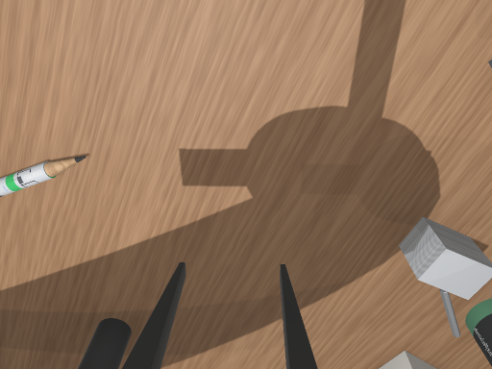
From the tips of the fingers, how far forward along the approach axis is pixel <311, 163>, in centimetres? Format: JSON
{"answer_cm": 13.8}

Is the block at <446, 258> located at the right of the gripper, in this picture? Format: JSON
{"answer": true}

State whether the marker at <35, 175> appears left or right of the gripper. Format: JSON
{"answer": "left"}

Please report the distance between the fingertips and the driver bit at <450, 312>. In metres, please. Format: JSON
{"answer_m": 0.290}

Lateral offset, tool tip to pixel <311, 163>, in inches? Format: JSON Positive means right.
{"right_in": 2.1}

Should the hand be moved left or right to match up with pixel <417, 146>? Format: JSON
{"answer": "right"}

